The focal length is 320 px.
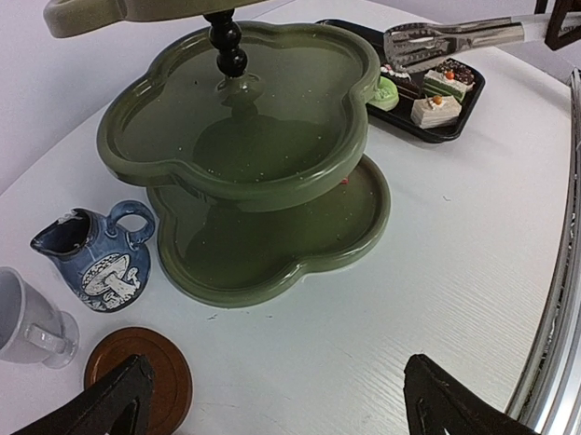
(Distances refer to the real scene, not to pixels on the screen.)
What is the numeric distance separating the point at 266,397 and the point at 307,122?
22.1 centimetres

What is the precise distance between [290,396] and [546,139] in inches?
20.52

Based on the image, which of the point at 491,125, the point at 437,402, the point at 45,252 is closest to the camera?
the point at 437,402

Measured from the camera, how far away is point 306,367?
0.816ft

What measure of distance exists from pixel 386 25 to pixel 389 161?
1.406ft

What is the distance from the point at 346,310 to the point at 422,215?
13.6cm

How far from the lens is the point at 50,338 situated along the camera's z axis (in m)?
0.189

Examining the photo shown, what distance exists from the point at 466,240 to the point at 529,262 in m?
0.085

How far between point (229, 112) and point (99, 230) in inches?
5.97

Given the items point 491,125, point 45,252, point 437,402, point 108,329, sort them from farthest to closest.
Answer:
point 491,125, point 108,329, point 45,252, point 437,402

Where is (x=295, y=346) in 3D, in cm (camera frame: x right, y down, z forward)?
(0.5, 11.2, 25.9)

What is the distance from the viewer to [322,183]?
18.1cm

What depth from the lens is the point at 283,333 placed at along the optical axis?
0.267 metres

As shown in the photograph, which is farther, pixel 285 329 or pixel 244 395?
pixel 285 329

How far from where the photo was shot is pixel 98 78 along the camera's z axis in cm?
45.6

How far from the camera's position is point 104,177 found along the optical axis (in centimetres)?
38.1

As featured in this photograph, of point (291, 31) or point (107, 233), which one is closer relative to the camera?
point (107, 233)

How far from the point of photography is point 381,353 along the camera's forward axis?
0.251 m

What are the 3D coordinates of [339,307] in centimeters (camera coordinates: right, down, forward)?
(4.5, 8.2, 27.7)

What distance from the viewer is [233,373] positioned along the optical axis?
247 mm

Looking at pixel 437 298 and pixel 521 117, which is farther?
pixel 521 117

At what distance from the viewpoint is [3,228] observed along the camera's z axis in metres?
0.343

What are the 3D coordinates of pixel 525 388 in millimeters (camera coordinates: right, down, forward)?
(225, 163, 215)
